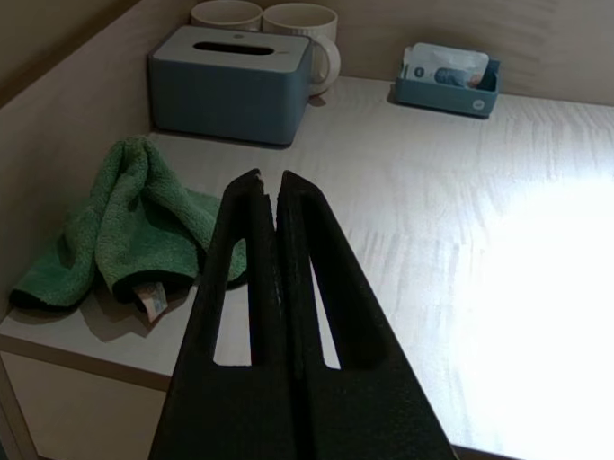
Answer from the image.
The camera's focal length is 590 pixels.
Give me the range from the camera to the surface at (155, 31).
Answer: Around 61.1cm.
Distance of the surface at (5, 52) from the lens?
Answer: That's 38.4cm.
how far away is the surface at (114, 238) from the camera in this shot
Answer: Roughly 41.0cm from the viewpoint.
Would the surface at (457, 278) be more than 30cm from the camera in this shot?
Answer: Yes
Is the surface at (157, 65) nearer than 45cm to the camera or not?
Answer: No
